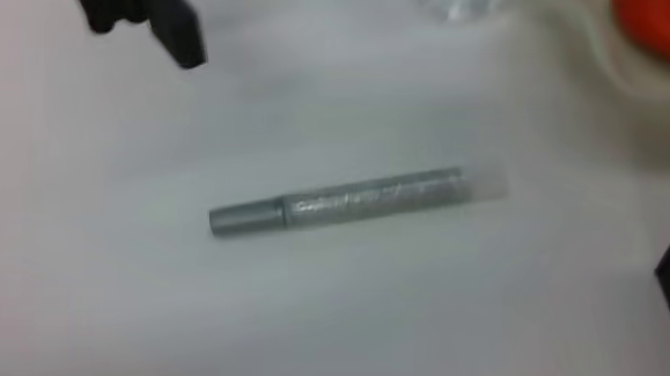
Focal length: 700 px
Q1. Planning a pinch grasp: is the art knife narrower than the 4 centimetres finger gap? (yes/no)
A1. yes

Q2. How long is the art knife in reality (cm)? Roughly is fine. Say it as you would aloud.
A2. thirteen centimetres

Q3. Estimate how far from the lens the art knife is. (in cm) Roughly is fine. Say it as you would aloud.
A3. thirty centimetres

